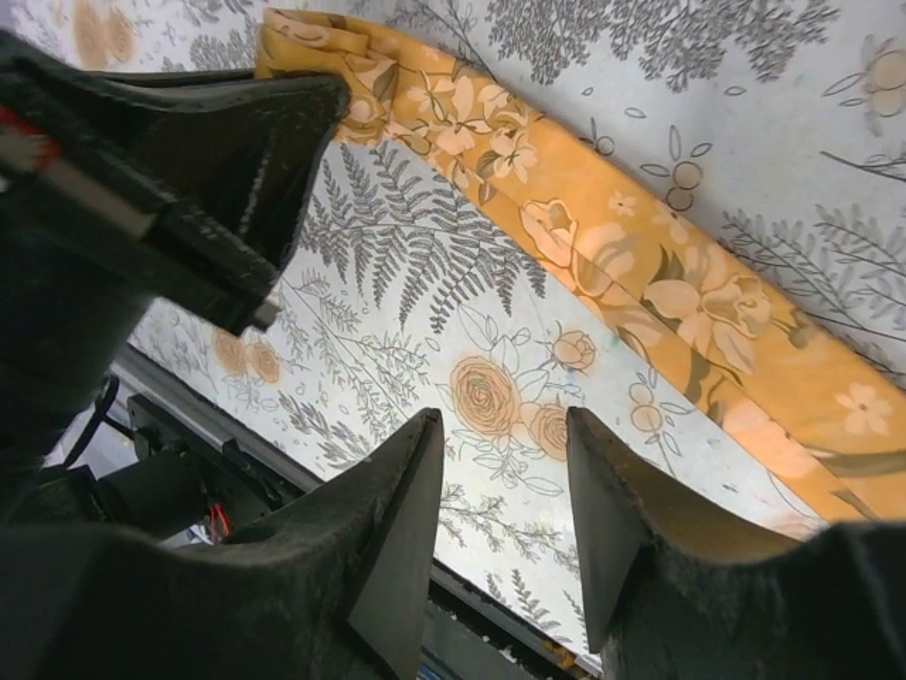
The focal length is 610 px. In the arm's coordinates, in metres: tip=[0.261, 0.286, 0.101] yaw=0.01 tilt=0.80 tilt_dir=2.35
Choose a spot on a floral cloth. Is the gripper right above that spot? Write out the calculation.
Floral cloth: at (869, 459)
Spot straight below the gripper: (643, 337)
Gap right in the image ≈ 0.073 m
Gap up in the image ≈ -0.027 m
Image right, in the arm's axes = (cos(yaw), sin(yaw)) = (cos(0.01), sin(0.01)) = (1.000, 0.010)
Image up, in the arm's axes = (-sin(yaw), cos(yaw)) = (-0.010, 1.000)
Move = gap right * image right + gap up * image up = 0.073 * (1.000, 0.010) + (-0.027) * (-0.010, 1.000) = (0.073, -0.026) m
Goal = tip + move = (0.261, 0.286) + (0.073, -0.026) = (0.334, 0.260) m
Distance to move = sqrt(0.073^2 + (-0.026)^2) = 0.077 m
Lined up (within 0.02 m)? 0.077 >= 0.02, so no
